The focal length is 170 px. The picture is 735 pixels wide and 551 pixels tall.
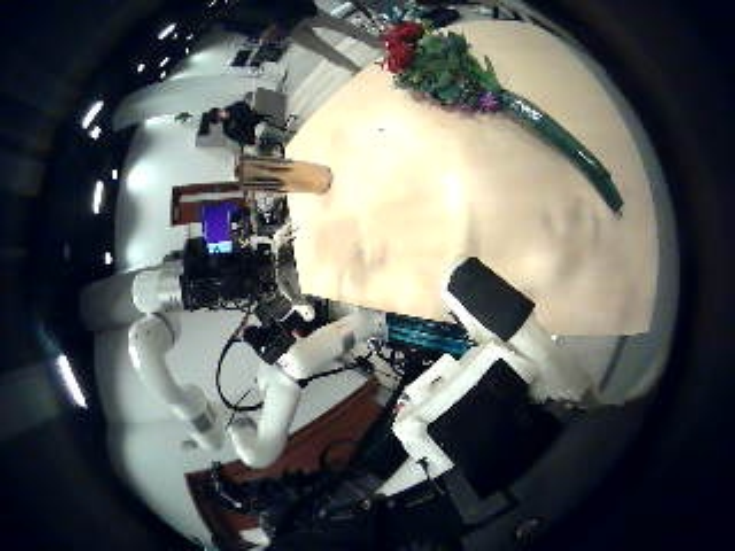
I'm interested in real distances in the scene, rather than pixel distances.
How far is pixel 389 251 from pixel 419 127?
319mm

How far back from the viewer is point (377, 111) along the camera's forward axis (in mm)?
380

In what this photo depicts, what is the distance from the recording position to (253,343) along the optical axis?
24.7cm

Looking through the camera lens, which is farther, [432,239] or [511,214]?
[432,239]

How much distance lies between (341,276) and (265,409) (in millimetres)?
490

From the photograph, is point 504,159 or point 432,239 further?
point 432,239

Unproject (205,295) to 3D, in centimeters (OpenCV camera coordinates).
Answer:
(-21.9, 3.4, 19.4)

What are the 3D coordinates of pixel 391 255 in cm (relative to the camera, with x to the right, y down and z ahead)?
(8.0, -4.0, 46.1)

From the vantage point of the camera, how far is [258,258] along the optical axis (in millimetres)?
264

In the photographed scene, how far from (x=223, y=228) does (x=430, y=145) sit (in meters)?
2.375

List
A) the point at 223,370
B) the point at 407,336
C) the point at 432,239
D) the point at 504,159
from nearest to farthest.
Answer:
the point at 504,159
the point at 432,239
the point at 407,336
the point at 223,370

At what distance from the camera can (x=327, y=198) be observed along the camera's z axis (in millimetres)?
609

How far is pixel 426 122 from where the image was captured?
0.305 m

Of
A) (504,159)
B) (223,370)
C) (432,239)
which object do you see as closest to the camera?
(504,159)

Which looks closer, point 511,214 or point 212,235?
point 511,214

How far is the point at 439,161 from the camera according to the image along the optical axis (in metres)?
0.315

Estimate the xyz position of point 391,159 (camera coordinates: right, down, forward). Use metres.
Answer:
(0.076, -0.282, 0.395)

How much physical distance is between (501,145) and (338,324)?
1.949 feet

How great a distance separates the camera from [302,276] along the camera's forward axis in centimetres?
86.8

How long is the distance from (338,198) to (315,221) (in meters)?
0.171

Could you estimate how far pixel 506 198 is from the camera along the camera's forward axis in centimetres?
24.2

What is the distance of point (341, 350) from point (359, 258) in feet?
0.927

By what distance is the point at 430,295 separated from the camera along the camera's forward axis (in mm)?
400
